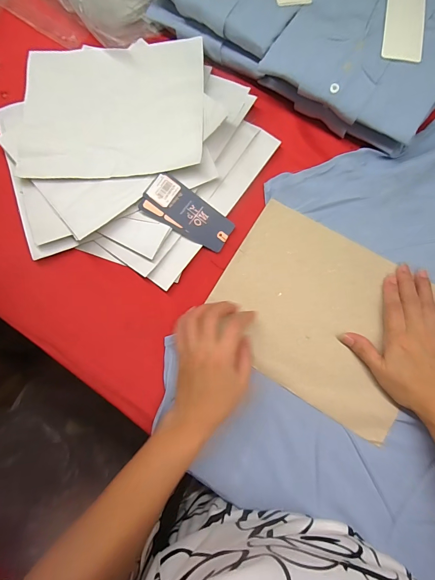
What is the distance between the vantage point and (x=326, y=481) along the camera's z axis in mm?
352

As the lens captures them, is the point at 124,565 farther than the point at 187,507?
No

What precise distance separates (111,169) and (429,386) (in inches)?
18.07

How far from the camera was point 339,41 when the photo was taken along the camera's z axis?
1.270 ft

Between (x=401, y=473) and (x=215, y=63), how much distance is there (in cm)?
57.6

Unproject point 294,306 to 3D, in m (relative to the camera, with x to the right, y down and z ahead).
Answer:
(0.095, 0.021, 0.387)

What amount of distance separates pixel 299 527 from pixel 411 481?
0.16 metres

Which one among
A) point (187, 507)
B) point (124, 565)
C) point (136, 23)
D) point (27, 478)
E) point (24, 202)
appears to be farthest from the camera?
point (27, 478)

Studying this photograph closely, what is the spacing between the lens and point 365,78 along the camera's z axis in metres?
0.37

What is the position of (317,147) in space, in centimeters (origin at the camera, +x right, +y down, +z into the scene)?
(13.6, -19.4, 43.0)

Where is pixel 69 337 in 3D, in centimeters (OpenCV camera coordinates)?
(-19.3, 6.2, 41.1)

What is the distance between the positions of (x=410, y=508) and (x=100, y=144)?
22.95 inches

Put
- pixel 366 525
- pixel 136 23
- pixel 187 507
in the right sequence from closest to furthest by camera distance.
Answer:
1. pixel 366 525
2. pixel 187 507
3. pixel 136 23

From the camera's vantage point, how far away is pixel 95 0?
460 millimetres

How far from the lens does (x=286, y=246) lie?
0.41 m

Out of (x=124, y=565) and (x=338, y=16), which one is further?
(x=338, y=16)

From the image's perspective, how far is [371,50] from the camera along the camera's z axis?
0.38 meters

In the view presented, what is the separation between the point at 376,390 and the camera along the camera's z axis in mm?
361

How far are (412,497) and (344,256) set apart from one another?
0.908ft

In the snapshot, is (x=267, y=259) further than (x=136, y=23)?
No

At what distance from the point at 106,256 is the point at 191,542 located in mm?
330

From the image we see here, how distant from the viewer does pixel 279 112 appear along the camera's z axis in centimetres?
43.8

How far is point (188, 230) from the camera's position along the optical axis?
0.41 metres
